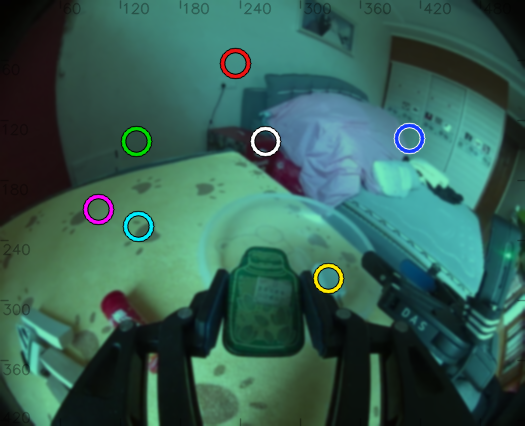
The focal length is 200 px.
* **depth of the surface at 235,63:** 1.26 m
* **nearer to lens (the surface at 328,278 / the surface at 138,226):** the surface at 328,278
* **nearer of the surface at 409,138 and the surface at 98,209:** the surface at 98,209
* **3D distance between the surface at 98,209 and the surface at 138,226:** 0.11 m
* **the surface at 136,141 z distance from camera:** 1.21 m
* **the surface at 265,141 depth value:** 1.30 m
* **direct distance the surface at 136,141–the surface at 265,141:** 0.96 m
